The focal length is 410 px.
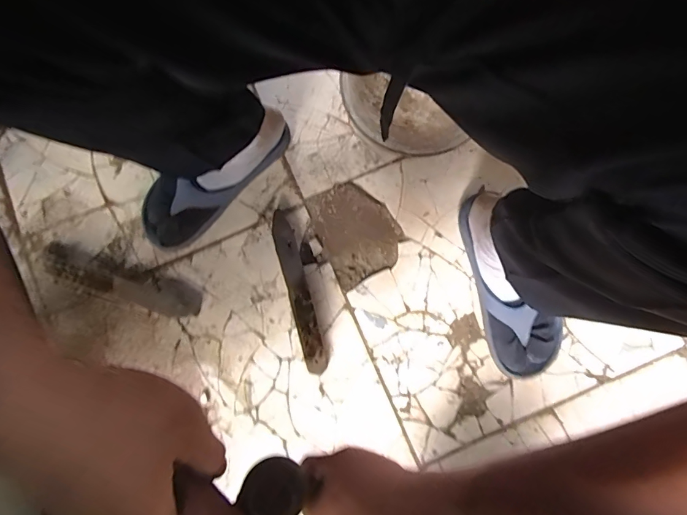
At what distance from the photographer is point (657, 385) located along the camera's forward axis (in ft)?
1.848

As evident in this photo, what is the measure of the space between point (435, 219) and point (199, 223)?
1.104 ft

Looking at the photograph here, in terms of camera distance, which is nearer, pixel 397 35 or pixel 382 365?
pixel 397 35

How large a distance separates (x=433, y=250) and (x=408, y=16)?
335 millimetres

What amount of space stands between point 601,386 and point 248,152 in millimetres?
567

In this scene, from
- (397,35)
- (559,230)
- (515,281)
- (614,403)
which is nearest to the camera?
(559,230)

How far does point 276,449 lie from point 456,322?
304mm

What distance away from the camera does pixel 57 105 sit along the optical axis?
11.35 inches

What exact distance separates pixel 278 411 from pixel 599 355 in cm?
45.2

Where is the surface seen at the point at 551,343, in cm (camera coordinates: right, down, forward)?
(27.4, 11.3, 54.6)

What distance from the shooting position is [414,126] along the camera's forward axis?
0.537 meters

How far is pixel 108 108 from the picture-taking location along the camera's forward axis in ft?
1.053

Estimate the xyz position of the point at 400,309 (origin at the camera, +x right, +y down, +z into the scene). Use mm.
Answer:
(81, 75, 594)

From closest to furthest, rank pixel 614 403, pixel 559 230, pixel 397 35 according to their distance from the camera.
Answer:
pixel 559 230, pixel 397 35, pixel 614 403

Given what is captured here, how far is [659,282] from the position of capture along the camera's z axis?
0.217 metres

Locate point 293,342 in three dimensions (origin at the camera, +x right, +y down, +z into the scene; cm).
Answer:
(-7.1, 12.0, 58.8)

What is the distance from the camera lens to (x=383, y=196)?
613 millimetres

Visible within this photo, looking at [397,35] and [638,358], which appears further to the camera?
[638,358]

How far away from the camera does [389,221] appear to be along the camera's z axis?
61.4 centimetres

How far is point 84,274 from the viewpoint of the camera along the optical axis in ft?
1.916

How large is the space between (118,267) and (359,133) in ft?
1.333

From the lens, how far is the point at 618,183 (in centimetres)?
21.1

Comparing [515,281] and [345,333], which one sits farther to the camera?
[345,333]
